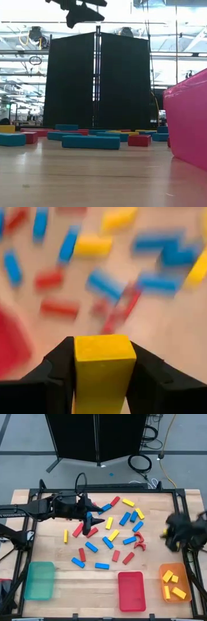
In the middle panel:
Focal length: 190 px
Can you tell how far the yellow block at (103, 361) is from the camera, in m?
About 0.074 m
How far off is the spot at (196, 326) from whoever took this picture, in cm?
About 35.5 cm
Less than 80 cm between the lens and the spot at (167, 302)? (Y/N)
Y
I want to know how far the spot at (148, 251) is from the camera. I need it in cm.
About 39.2 cm
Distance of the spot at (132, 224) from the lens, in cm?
About 40.9 cm
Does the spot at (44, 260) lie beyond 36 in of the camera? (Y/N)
N
